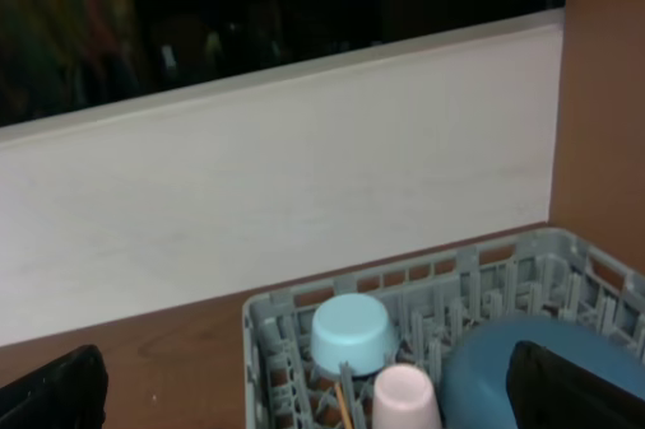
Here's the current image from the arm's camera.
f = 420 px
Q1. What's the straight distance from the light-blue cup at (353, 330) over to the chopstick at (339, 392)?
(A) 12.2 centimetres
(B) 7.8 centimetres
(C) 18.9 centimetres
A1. (B)

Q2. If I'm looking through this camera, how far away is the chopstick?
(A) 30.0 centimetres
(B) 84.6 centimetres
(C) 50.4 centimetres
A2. (C)

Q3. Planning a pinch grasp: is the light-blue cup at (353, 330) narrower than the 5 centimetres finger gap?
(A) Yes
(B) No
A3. (B)

